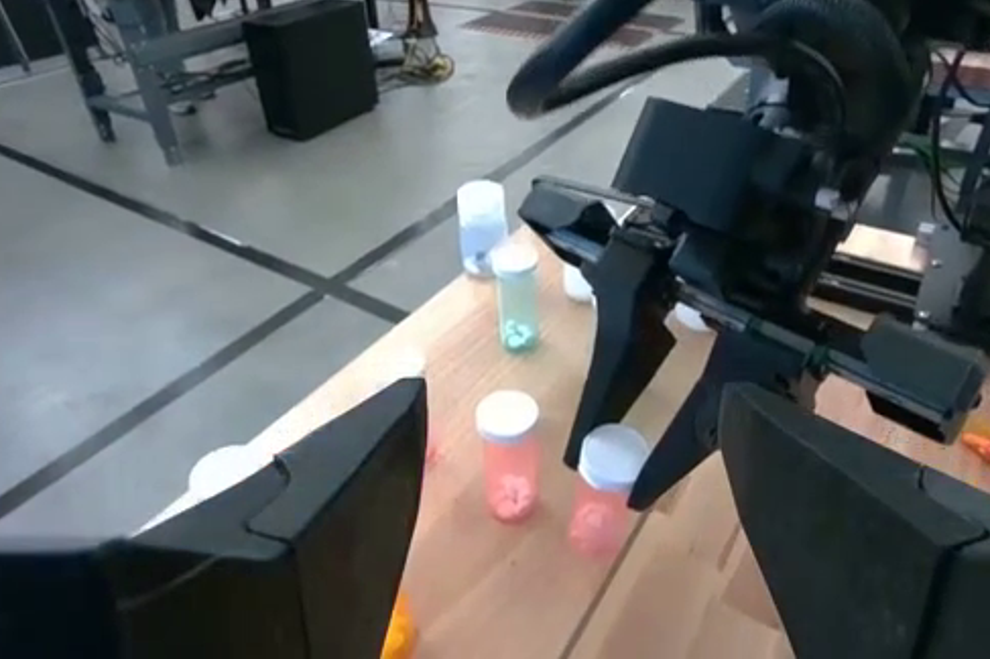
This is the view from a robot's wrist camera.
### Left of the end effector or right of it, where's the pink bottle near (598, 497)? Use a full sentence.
Horizontally, the pink bottle near (598, 497) is offset from the gripper to the right.

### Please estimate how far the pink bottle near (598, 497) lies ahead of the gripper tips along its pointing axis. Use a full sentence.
Along the tool axis, the pink bottle near (598, 497) sits beyond the tool tip by 4.5 inches.

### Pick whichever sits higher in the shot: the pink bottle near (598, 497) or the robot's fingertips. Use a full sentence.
In the shot, the robot's fingertips appear higher than the pink bottle near (598, 497).

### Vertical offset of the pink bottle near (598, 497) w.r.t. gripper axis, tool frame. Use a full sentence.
In the wrist view, the vertical jog that puts the tool tip in line with the pink bottle near (598, 497) is 4.0 inches down.

